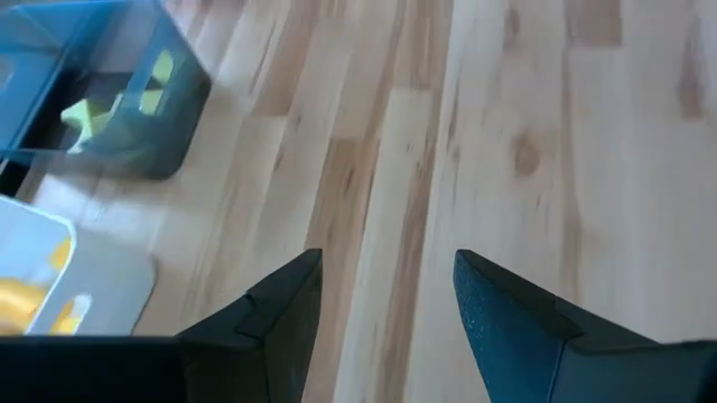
Work out how much the end effector should move sideways and vertically to point at the white bin at [105, 278]. Round it. Reply in plain English.
=> Move 18 cm to the left and 7 cm down.
With 7.8 cm more along my pointing direction, would I still be short of the white bin at [105, 278]? True or false?
=> true
